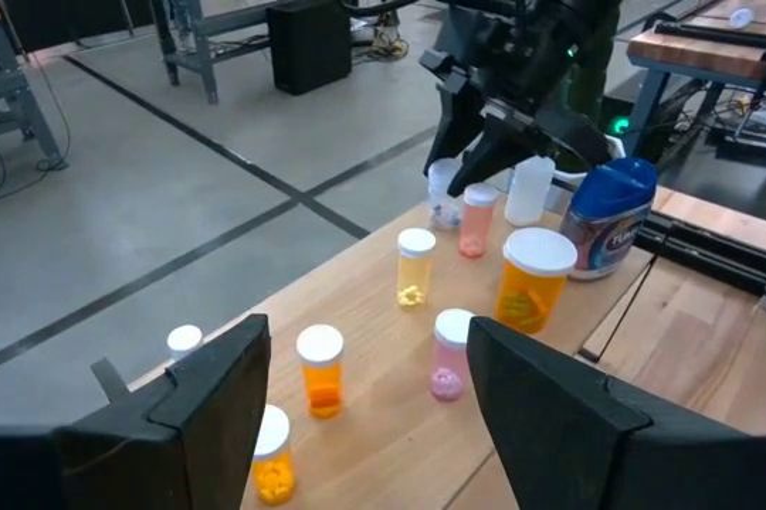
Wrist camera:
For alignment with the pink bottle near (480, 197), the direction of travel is right.
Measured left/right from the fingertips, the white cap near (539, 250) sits 0.126 meters to the right.
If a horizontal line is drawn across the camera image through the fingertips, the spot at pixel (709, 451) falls below it.
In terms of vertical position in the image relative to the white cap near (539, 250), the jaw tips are further down.
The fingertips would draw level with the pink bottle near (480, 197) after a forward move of 0.268 meters.
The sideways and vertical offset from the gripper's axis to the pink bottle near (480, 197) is 0.105 meters to the right and 0.024 meters down.
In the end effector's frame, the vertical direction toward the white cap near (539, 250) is down.
